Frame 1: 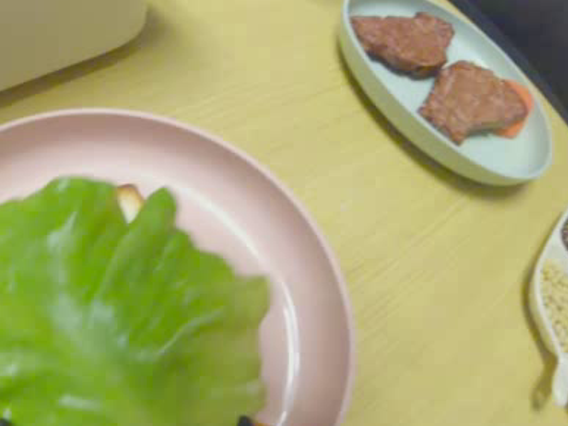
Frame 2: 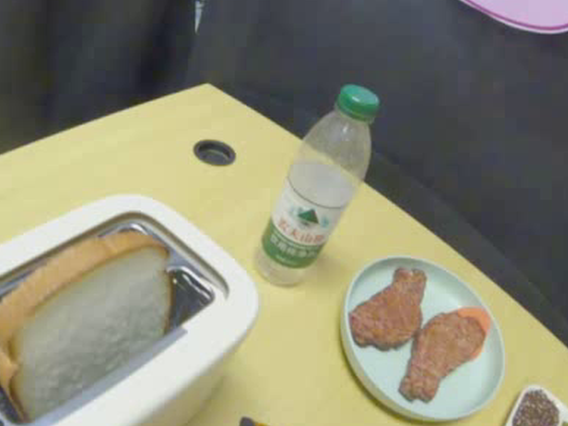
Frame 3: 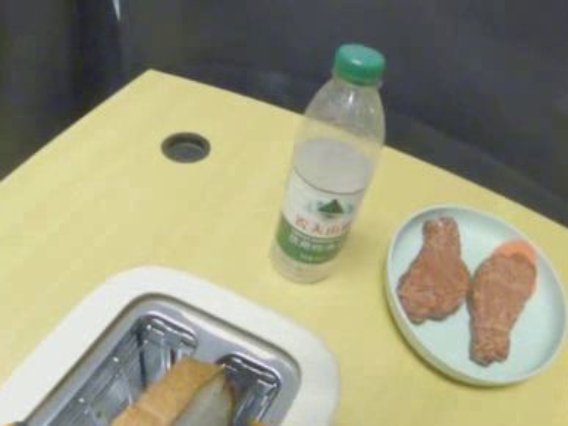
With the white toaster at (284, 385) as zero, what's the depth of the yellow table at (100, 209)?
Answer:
270 millimetres.
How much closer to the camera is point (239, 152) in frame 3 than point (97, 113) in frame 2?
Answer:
260 millimetres.
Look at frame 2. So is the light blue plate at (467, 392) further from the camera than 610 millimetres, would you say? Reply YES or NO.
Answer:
NO.
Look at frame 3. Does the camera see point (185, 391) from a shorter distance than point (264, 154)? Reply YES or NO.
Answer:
YES.
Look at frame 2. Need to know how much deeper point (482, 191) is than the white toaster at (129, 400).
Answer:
487 millimetres.
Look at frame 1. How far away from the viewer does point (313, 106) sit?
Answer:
304 millimetres.
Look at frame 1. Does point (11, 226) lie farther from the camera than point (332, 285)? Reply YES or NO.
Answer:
NO.
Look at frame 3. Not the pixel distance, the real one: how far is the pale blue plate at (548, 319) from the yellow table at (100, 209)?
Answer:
474 millimetres.
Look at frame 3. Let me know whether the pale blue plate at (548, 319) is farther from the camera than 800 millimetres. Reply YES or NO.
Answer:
NO.
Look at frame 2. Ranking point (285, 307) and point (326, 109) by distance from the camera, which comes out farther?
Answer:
Point (326, 109).
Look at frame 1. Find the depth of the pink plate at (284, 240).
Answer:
216 millimetres.
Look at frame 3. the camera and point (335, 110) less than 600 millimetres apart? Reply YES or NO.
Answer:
YES.
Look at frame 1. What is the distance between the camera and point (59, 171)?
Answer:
194 millimetres.
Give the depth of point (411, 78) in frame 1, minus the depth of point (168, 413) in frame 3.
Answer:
226 millimetres.
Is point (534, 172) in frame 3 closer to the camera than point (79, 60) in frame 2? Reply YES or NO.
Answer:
YES.
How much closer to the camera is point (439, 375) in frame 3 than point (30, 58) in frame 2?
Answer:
263 millimetres.
